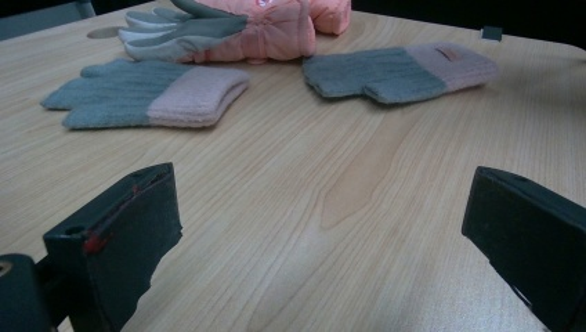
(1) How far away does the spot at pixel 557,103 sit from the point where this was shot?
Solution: about 244 millimetres
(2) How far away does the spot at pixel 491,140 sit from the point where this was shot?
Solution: about 208 millimetres
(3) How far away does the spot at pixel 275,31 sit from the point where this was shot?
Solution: about 277 millimetres
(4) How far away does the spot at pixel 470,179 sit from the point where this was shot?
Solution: about 180 millimetres
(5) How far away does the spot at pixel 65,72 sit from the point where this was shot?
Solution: about 298 millimetres
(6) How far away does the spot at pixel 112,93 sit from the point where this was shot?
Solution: about 243 millimetres
